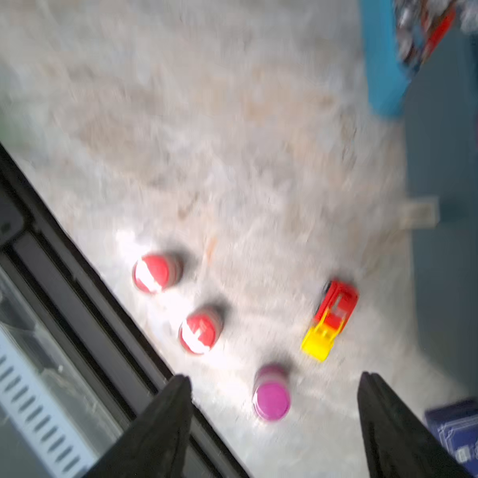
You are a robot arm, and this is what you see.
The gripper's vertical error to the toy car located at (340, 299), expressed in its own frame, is 6.8 cm down.
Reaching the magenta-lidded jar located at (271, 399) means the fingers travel 0.1 cm right, 13.0 cm down and 8.4 cm forward.
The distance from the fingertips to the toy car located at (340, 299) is 16.0 cm.
